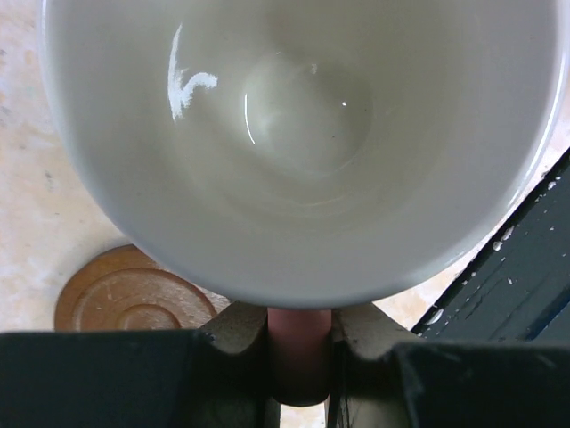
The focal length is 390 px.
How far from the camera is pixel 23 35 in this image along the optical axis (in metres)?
0.197

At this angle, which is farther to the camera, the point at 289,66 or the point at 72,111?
the point at 289,66

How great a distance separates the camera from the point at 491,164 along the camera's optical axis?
84 millimetres

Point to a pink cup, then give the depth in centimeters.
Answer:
[302,143], 16.1 centimeters

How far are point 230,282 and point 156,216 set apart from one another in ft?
0.077

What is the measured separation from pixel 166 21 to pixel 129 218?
6.4cm

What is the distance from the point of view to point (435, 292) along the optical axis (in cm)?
23.6

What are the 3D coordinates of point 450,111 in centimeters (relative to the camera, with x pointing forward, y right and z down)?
(10.1, 4.4, -2.7)

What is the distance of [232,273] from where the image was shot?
82 mm

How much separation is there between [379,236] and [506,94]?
1.70 inches

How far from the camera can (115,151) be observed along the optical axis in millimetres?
90

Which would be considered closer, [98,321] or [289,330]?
[289,330]

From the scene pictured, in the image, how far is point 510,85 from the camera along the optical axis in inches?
3.29

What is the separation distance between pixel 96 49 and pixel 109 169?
0.096 ft

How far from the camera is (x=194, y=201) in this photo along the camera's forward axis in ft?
0.338

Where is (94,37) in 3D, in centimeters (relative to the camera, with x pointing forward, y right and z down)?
(9.0, -4.4, -4.1)

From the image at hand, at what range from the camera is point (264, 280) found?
83mm

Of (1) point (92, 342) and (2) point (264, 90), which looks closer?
(1) point (92, 342)
